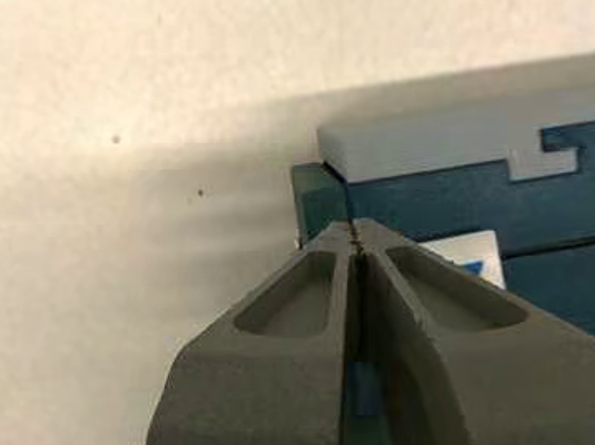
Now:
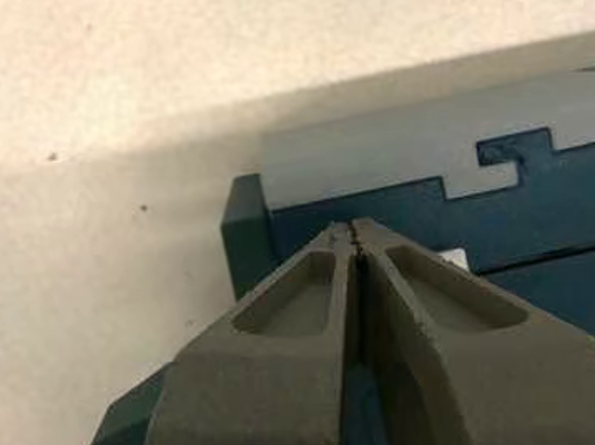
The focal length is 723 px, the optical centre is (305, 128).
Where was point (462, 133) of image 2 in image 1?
[526, 122]
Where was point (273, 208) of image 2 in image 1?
[350, 181]
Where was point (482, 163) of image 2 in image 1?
[545, 149]
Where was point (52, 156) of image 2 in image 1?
[114, 139]
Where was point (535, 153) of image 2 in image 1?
[594, 142]
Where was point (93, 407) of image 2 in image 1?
[138, 384]
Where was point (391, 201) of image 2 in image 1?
[457, 181]
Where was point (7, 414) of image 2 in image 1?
[54, 386]
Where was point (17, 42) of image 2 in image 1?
[88, 29]
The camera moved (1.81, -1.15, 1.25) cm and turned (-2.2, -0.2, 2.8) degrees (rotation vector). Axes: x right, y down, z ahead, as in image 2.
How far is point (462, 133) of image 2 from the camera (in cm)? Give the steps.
In image 1: (526, 122)
Lens distortion: small
Corrected for the turn = (526, 122) rotated by (2.2, 0.2, -2.8) degrees = (528, 83)
Parallax in x = 528 - 462 = 66 px
Pixels from centre = 528 - 305 = 223 px
Depth = (focal length * move right - pixels from centre * move ahead) / parallax = (723 * 1.81 - 223 * 1.25) / 66 = (1308.63 - 278.75) / 66 = 1029.88 / 66 = 15.6 cm
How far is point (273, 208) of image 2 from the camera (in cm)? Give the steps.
In image 1: (350, 181)
Lens distortion: small
Corrected for the turn = (350, 181) rotated by (2.2, 0.2, -2.8) degrees = (354, 151)
Parallax in x = 354 - 273 = 81 px
Pixels from centre = 354 - 305 = 49 px
Depth = (focal length * move right - pixels from centre * move ahead) / parallax = (723 * 1.81 - 49 * 1.25) / 81 = (1308.63 - 61.25) / 81 = 1247.38 / 81 = 15.4 cm
